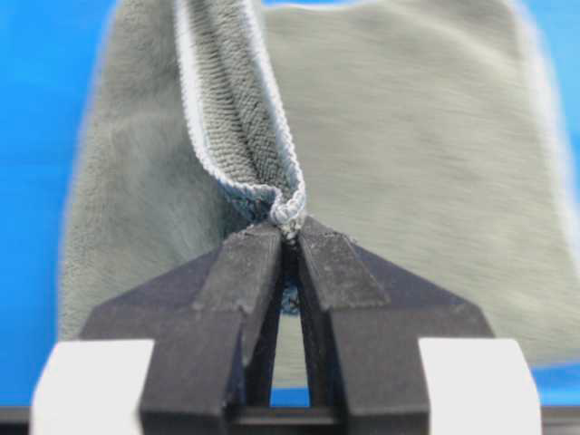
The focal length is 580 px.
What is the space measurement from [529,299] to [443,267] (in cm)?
3.7

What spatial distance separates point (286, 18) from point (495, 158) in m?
0.127

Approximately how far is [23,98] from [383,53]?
0.609ft

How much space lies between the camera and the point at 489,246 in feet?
0.812

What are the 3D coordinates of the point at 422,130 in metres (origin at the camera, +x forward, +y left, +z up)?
(0.272, -0.068, 0.040)

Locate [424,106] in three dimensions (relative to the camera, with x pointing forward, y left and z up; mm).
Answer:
(276, -69, 51)

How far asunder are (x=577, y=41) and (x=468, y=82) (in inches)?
2.44

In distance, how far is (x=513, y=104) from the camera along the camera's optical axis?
272mm

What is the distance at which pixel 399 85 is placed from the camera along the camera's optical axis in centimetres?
28.1

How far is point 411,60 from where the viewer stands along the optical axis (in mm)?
283

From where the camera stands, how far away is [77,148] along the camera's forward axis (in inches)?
11.23

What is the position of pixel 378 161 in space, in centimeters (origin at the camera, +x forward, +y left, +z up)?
(26.7, -4.6, 2.4)

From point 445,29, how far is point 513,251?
0.383 ft

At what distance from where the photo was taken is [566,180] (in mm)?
258

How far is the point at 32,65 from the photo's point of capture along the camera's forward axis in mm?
304

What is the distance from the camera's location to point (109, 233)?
0.244 meters

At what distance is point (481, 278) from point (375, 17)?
0.142 meters

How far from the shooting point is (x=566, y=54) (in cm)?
28.2
